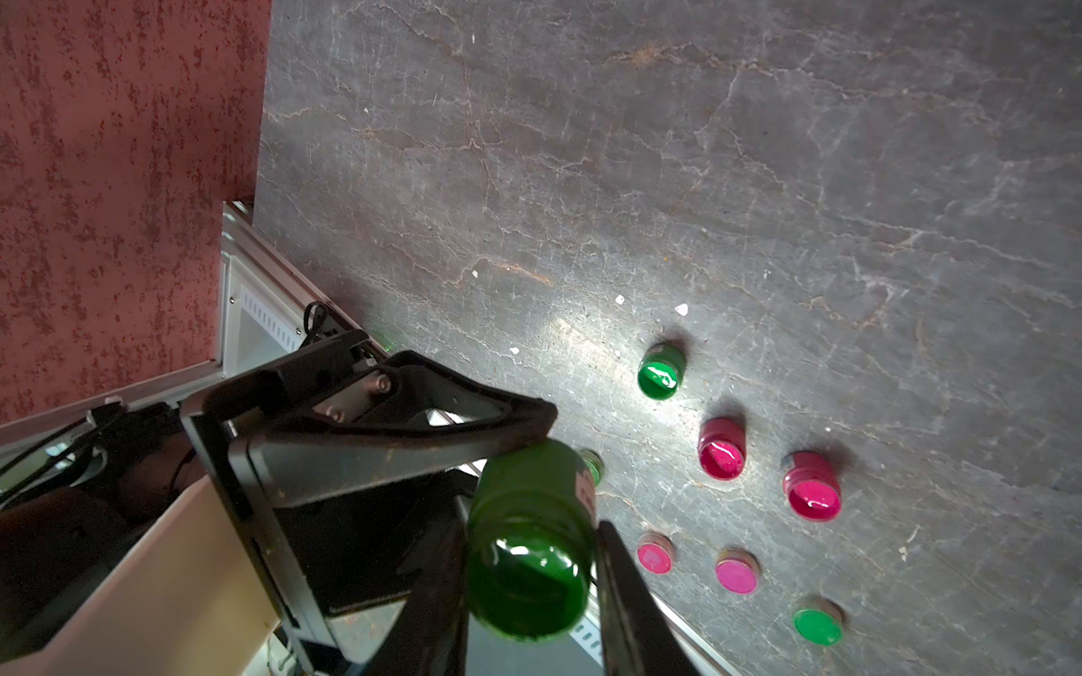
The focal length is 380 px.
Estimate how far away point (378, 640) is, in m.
0.114
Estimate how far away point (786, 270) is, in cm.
25.5
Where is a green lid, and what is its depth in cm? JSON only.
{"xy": [817, 616], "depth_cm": 29.8}
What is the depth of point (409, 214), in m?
0.388
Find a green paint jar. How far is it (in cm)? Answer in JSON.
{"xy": [531, 536], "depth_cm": 8.2}
